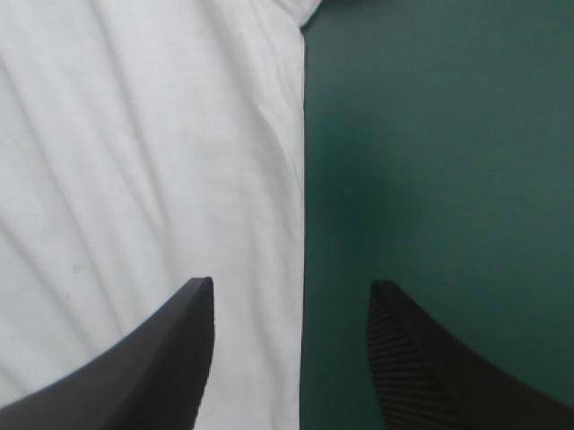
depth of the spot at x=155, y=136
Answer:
About 22.2 centimetres.
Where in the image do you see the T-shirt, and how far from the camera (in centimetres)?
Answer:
x=135, y=161, 22.0 centimetres
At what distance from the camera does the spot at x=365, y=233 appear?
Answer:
About 22.4 centimetres.
